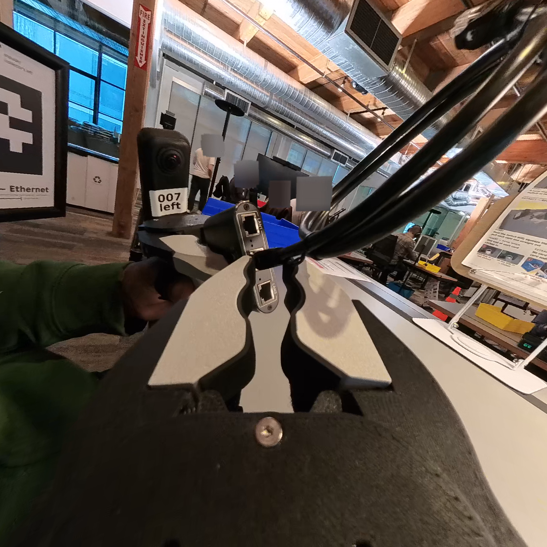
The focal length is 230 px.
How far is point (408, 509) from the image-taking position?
40 millimetres

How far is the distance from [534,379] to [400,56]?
404.6cm

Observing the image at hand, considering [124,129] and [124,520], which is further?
[124,129]

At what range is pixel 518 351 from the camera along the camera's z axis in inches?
49.86

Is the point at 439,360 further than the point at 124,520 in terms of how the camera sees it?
Yes

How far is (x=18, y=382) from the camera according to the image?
0.236m

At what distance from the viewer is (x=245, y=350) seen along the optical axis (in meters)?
0.073

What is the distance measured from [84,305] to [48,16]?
19.966ft

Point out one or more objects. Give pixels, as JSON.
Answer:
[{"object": "black ethernet cord", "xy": [278, 257]}]

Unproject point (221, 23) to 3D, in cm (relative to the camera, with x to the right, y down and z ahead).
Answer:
(-92.5, -442.0, 406.2)

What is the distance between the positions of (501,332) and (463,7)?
2.868 metres

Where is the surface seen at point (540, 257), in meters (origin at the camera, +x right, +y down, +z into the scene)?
(0.572, -0.035, 0.491)

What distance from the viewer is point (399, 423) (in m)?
0.055

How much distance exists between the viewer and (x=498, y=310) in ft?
5.281

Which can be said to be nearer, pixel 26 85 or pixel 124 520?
pixel 124 520

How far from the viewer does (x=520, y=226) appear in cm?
53.5

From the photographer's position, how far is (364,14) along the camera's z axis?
6.913 ft

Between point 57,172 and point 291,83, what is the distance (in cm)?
507.7
